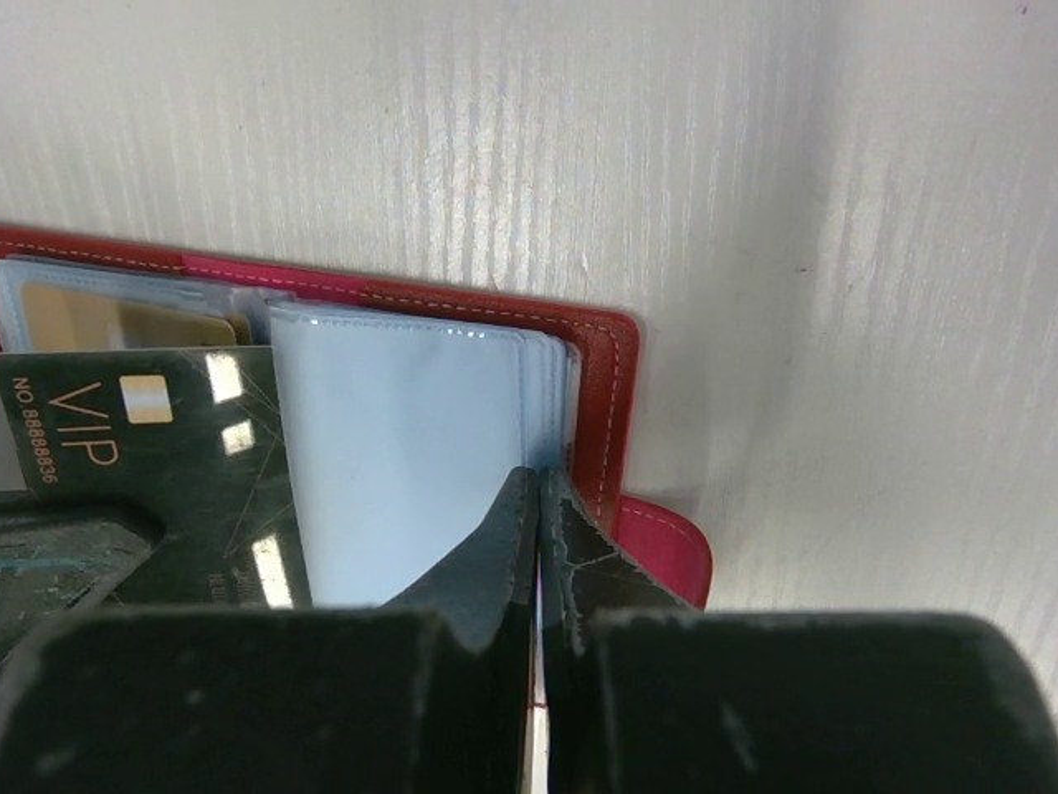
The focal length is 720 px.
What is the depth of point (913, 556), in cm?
14.5
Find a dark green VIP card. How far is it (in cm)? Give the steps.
Location: (147, 425)
Edges: (28, 485), (287, 475)
Size in pixels = √((287 − 28)² + (485 − 475)²) = 259 px
True size ≈ 5.5 cm
Depth = focal length × true size / size in pixels = 720 × 5.5 / 259 = 15.3 cm
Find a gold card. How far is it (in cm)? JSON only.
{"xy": [78, 321], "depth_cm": 15.8}
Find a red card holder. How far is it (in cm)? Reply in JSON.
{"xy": [653, 533], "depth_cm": 15.5}
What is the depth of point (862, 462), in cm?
14.0
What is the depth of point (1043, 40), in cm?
10.5
